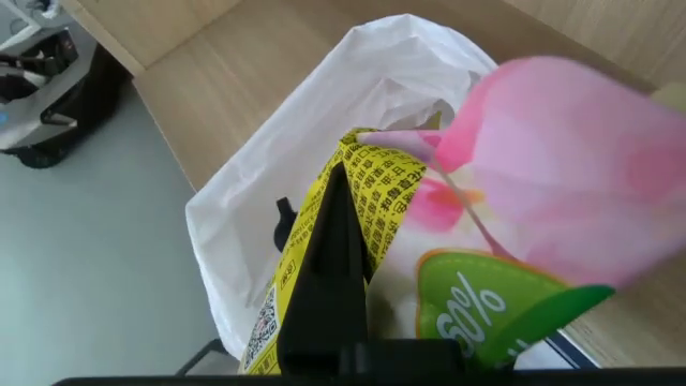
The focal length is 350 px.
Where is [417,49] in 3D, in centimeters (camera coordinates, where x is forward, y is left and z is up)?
(31.8, -7.0, 13.0)

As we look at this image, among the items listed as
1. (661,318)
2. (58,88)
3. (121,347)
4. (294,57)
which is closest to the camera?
(661,318)

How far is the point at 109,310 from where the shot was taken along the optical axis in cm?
118.6

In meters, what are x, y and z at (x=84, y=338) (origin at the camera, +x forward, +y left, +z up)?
(1.158, 0.864, -0.494)

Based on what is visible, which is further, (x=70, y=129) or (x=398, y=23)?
(x=70, y=129)

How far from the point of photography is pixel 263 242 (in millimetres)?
348

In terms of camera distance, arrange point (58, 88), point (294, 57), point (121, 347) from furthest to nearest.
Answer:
point (58, 88) → point (121, 347) → point (294, 57)

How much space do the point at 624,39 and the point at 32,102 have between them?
1.838 meters

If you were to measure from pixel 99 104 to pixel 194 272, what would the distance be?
909mm

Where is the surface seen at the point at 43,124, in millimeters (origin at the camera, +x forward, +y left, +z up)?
(1368, 1182, 265)

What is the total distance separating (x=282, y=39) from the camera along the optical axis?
1.709ft

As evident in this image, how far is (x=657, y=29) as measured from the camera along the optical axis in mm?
338

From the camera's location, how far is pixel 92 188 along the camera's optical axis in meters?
1.425

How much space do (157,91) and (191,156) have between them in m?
0.148

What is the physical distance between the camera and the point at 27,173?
152.6cm

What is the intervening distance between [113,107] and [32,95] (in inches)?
10.87

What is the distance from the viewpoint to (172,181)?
1.371 metres

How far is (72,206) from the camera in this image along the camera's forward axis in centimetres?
140.5

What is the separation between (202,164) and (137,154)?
1.226 metres

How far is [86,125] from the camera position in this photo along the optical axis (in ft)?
4.910

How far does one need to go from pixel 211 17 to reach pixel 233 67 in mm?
112

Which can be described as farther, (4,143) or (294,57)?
(4,143)
